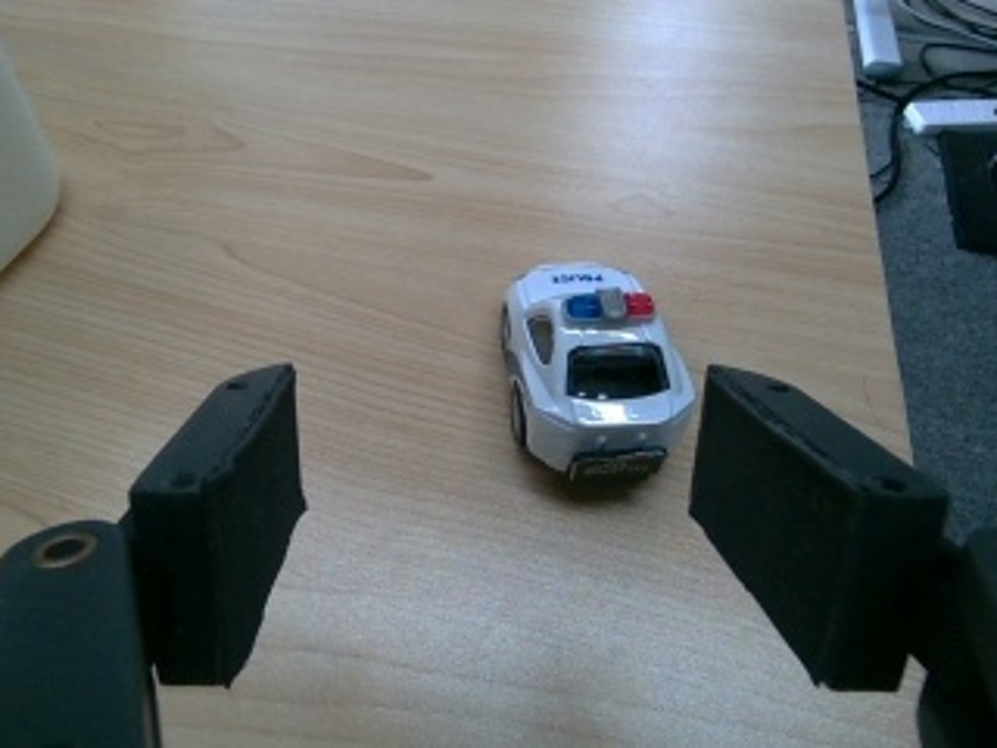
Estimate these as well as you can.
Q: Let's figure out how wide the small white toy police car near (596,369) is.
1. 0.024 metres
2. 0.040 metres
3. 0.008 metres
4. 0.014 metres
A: 2. 0.040 metres
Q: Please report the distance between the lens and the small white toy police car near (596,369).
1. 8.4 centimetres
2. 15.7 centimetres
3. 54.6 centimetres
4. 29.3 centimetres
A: 2. 15.7 centimetres
